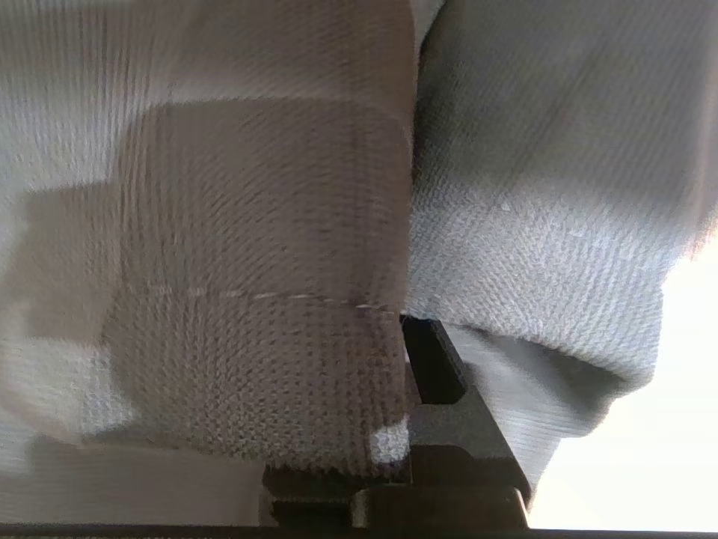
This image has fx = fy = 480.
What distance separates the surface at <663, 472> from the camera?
Around 21.5 centimetres.
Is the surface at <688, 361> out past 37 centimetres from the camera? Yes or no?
No.
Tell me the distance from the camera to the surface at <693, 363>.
Around 20.3 centimetres.
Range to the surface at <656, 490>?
Around 21.7 centimetres.
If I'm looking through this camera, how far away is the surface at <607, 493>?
Around 21.8 centimetres.
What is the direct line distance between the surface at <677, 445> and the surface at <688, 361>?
Around 3.9 centimetres.
